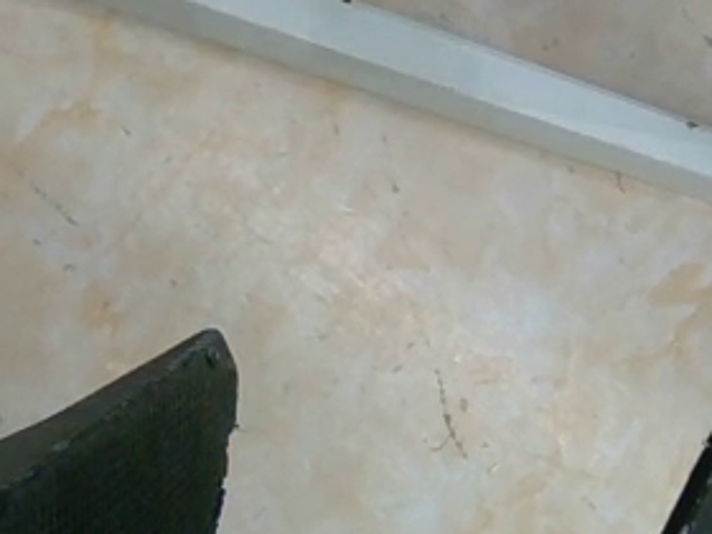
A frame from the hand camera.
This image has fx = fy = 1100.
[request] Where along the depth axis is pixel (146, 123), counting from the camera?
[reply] 0.362 metres.
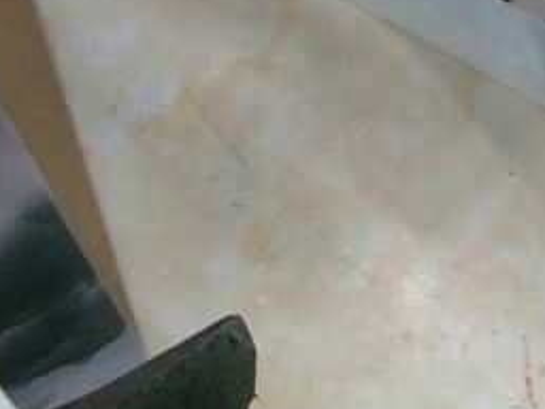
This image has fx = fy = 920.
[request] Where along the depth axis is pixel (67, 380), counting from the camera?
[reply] 0.290 metres.
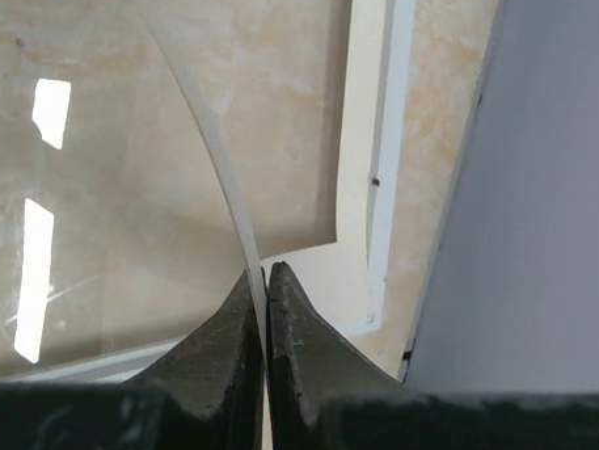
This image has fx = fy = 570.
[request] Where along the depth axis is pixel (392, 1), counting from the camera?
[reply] 0.330 metres.
